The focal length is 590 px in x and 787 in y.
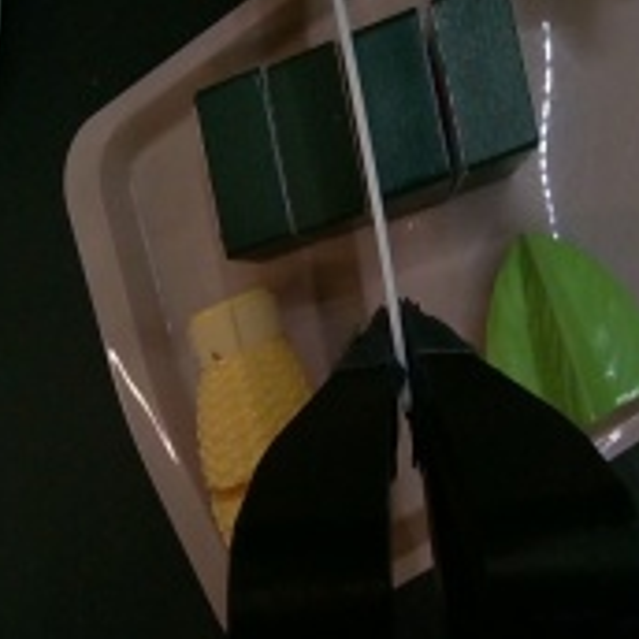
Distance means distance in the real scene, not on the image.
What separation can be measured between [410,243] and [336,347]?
36mm

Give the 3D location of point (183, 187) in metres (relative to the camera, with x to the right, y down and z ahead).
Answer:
(-0.046, -0.034, 0.204)

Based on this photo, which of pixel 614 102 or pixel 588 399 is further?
pixel 614 102

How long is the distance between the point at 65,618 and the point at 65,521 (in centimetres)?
2.7

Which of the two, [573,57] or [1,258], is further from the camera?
[1,258]

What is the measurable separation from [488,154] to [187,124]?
0.10m

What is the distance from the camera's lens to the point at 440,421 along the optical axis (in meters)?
0.10

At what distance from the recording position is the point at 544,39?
0.18 meters

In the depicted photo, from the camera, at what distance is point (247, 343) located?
0.569 feet

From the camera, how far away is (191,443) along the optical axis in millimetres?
203

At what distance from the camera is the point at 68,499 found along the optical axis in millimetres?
218

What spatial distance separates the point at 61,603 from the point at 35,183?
0.371 ft

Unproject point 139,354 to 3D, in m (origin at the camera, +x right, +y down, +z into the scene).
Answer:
(-0.059, 0.009, 0.201)

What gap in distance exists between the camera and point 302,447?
8.9cm

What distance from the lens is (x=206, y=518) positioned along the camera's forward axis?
0.655ft

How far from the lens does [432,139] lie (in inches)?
5.90

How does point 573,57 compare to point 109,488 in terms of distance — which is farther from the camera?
point 109,488

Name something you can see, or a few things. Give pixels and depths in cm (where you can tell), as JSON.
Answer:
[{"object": "green sushi roll", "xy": [403, 105], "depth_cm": 15.0}, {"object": "knife", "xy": [343, 24]}]
